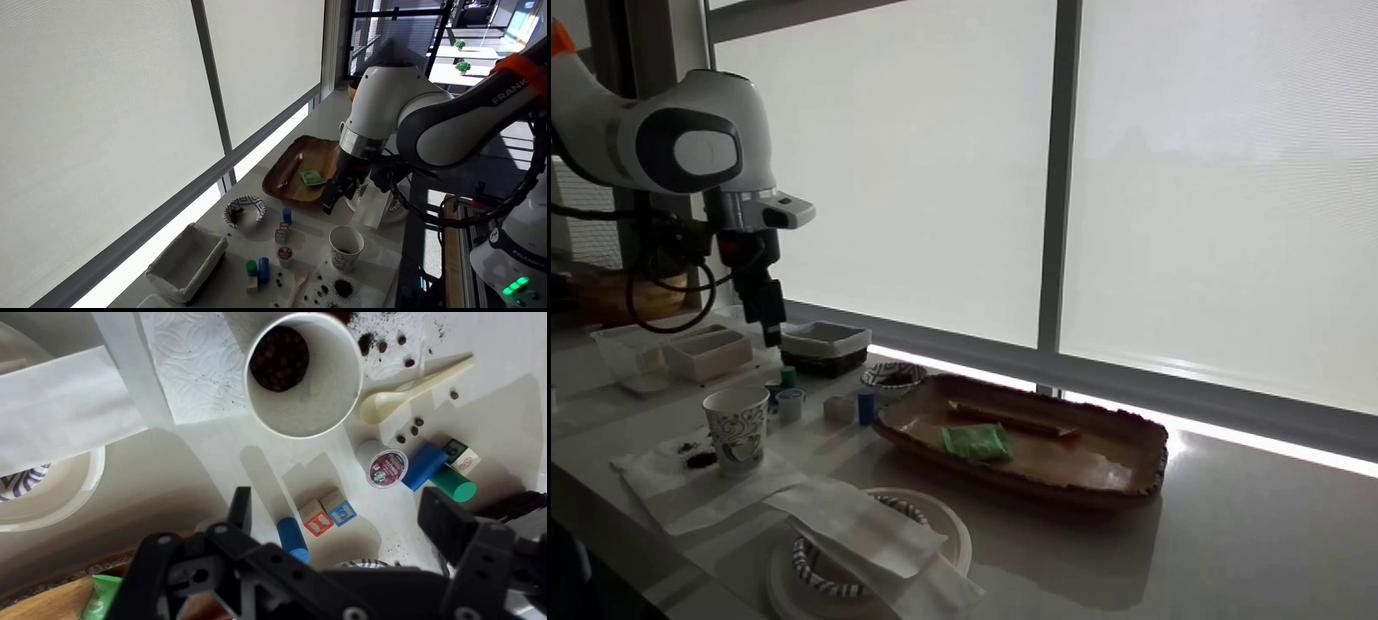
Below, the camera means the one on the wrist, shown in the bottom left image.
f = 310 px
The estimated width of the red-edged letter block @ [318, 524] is 1.2 inches.
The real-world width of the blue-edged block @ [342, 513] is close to 1.2 inches.
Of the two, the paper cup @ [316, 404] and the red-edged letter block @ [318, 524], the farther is the red-edged letter block.
